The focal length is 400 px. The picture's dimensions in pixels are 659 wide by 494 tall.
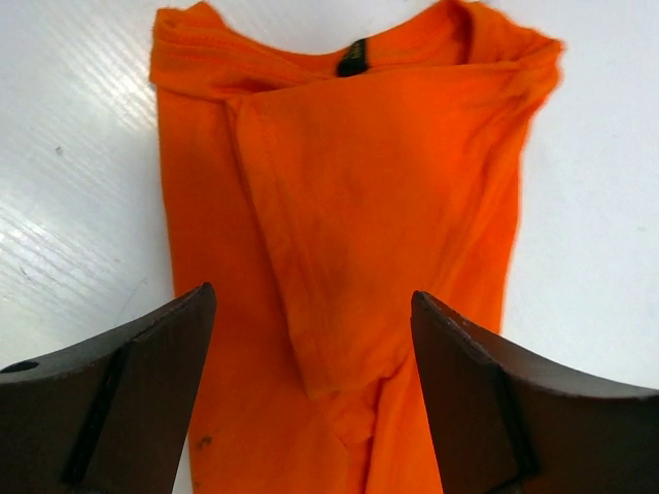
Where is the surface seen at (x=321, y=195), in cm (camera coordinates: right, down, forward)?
(-0.3, -2.8, 20.8)

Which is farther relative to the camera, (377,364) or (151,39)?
(377,364)

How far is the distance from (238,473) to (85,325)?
0.393 feet

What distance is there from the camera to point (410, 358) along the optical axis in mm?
256

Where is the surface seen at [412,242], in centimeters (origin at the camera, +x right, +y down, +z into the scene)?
(5.0, -0.4, 24.1)

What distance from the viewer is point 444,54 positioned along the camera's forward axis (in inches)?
9.11

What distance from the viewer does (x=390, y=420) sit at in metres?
0.26

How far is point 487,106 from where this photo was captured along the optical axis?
0.803 feet

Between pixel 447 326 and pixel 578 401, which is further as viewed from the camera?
pixel 447 326

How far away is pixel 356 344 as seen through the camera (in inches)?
9.45

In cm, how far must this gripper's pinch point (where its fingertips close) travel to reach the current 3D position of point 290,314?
6.8

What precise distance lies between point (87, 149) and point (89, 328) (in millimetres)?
84

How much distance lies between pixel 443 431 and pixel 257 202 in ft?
0.44

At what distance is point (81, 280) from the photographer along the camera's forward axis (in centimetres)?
18.5

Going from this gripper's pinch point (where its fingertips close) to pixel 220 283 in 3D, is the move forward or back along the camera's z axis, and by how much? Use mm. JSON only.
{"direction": "forward", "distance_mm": 57}

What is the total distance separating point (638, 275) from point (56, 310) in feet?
1.43

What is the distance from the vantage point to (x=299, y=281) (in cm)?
21.4

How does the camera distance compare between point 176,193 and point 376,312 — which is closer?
point 176,193

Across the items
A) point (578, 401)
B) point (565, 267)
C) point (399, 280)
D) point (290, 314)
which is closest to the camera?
point (578, 401)

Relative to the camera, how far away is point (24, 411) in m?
0.06

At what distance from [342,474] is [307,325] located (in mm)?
111

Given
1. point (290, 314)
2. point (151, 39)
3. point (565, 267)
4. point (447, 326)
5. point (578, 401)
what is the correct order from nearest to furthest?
point (578, 401) → point (447, 326) → point (151, 39) → point (290, 314) → point (565, 267)

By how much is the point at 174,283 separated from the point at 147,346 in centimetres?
10.9

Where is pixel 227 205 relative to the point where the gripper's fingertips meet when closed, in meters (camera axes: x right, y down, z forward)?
(-0.044, -0.040, 0.051)

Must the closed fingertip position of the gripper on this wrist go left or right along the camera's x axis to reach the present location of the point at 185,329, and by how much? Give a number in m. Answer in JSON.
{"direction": "left", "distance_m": 0.036}

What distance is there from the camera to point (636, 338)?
1.221 feet

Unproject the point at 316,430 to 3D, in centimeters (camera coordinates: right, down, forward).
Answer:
(-0.7, 10.9, 24.2)
